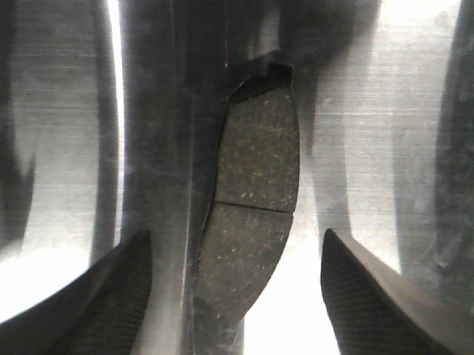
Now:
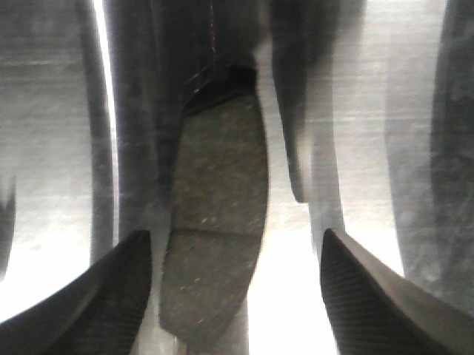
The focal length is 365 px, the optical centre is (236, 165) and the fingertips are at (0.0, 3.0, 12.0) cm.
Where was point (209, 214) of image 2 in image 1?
[248, 190]
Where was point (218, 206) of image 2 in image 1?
[256, 182]
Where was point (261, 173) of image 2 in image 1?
[295, 154]
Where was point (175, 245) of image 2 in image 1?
[216, 217]
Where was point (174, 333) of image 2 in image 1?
[207, 300]
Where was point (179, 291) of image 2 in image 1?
[217, 260]
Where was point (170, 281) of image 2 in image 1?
[209, 251]
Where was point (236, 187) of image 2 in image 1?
[273, 166]
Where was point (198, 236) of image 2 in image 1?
[237, 209]
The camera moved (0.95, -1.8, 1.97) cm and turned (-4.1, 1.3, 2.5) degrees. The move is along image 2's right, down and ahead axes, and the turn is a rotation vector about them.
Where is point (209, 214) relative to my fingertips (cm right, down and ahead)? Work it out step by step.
Match in image 1: (248, 190)
Lens distortion: small
With the camera's turn undone = (248, 190) rotated by (4.1, -1.3, -2.5) degrees = (240, 163)
Disparity in y = 163 - 214 = -51 px
Pixels from centre = 163 - 165 = -2 px
Depth = (focal length · move down - pixels from centre · move ahead) / disparity = (365 · (-1.8) - (-2) · 1.97) / (-51) = (-657 - (-3.94)) / (-51) = -653.06 / (-51) = 12.8 cm
Right of the camera = (x - centre x) · depth / focal length = (209 - 236) · 12.8 / 365 = -0.9 cm
Down from the camera = (y - centre y) · depth / focal length = (214 - 165) · 12.8 / 365 = 1.7 cm
From the fingertips = (right, down, depth) - fingertips = (-0.9, 1.7, 12.8) - (0.0, 3.0, 12.0) = (-0.9, -1.3, 0.8) cm
Between the fingers? maybe
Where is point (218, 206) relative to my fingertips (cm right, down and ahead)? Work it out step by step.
Match in image 1: (256, 182)
Lens distortion: small
With the camera's turn undone = (256, 182) rotated by (4.1, -1.3, -2.5) degrees = (248, 155)
Disparity in y = 155 - 206 = -51 px
Pixels from centre = 155 - 165 = -10 px
Depth = (focal length · move down - pixels from centre · move ahead) / disparity = (365 · (-1.8) - (-10) · 1.97) / (-51) = (-657 - (-19.7)) / (-51) = -637.3 / (-51) = 12.5 cm
Right of the camera = (x - centre x) · depth / focal length = (218 - 236) · 12.5 / 365 = -0.6 cm
Down from the camera = (y - centre y) · depth / focal length = (206 - 165) · 12.5 / 365 = 1.4 cm
From the fingertips = (right, down, depth) - fingertips = (-0.6, 1.4, 12.5) - (0.0, 3.0, 12.0) = (-0.6, -1.6, 0.5) cm
Between the fingers? maybe
